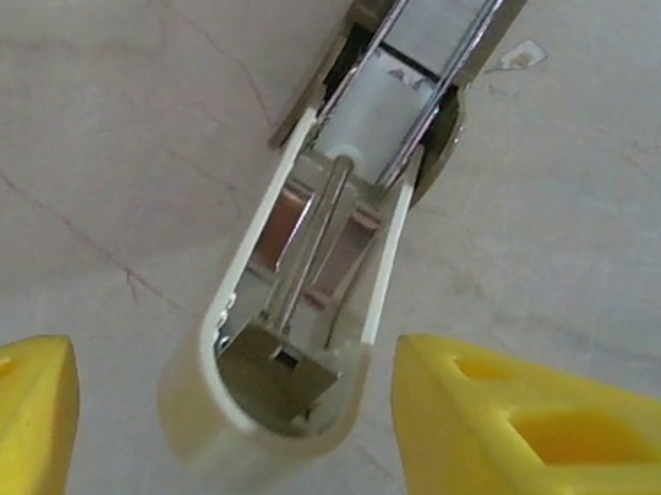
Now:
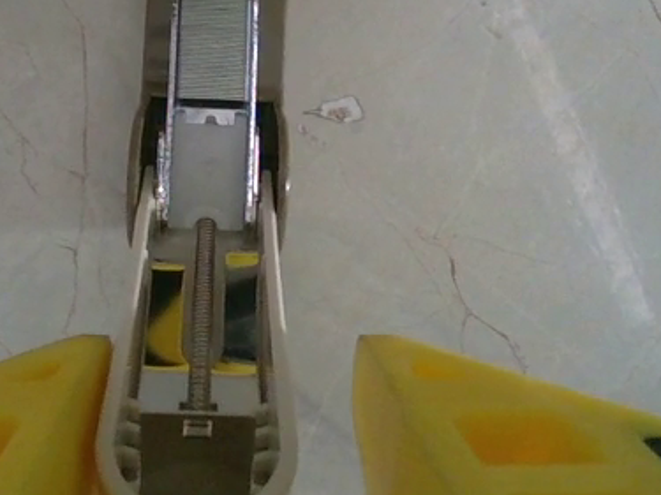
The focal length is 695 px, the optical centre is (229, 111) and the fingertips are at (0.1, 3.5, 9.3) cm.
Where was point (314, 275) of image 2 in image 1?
[546, 219]
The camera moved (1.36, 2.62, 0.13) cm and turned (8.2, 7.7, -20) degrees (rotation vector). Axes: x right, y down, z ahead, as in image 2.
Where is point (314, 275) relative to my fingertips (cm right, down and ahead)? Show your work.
In image 1: (546, 219)
Lens distortion: small
Corrected for the turn = (546, 219) rotated by (-8.2, -7.7, 20) degrees = (380, 402)
Disparity in y = 402 − 275 = 127 px
Pixels from centre = 402 − 111 = 291 px
Depth = (focal length × move down − pixels from centre × move ahead) / disparity = (695 × 2.62 − 291 × 0.13) / 127 = (1820.9 − 37.83) / 127 = 1783.07 / 127 = 14.0 cm
Right of the camera = (x − centre x) × depth / focal length = (314 − 229) × 14.0 / 695 = 1.7 cm
Down from the camera = (y − centre y) × depth / focal length = (275 − 111) × 14.0 / 695 = 3.3 cm
Offset = (right, down, depth) − fingertips = (1.7, 3.3, 14.0) − (0.1, 3.5, 9.3) = (1.6, -0.2, 4.7) cm
Would the fingertips close on that exact spot? no
